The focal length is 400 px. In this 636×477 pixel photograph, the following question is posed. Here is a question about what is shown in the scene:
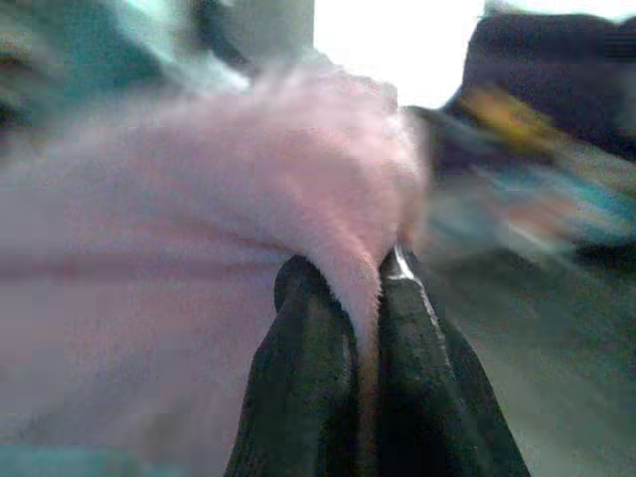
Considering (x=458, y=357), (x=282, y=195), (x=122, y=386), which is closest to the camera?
(x=458, y=357)

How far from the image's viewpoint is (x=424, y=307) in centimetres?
6.5

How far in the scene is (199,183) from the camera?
103 millimetres

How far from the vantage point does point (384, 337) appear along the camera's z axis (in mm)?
63

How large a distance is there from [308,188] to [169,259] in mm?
50

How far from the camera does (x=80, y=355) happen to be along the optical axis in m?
0.109

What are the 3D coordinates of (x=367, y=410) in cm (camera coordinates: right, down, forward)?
(0.7, 2.8, 6.2)

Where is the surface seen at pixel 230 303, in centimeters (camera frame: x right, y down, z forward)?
(-2.3, 1.8, 10.3)

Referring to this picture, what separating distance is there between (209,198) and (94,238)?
4.2 cm

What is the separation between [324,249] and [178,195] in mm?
54

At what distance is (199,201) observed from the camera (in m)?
0.103

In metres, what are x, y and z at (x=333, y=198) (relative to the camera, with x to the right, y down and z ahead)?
(0.003, -0.007, 0.079)

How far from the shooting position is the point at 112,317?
0.111 metres

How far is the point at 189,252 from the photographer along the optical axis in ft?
0.351

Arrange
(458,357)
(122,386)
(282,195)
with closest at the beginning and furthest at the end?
1. (458,357)
2. (282,195)
3. (122,386)

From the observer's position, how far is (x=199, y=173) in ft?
0.338

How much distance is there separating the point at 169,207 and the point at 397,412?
0.079 m

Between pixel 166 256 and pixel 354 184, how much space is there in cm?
5.8

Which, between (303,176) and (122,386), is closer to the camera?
(303,176)

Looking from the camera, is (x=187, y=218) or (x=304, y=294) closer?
(x=304, y=294)

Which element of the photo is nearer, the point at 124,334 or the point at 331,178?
the point at 331,178

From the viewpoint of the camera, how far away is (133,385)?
0.105 meters
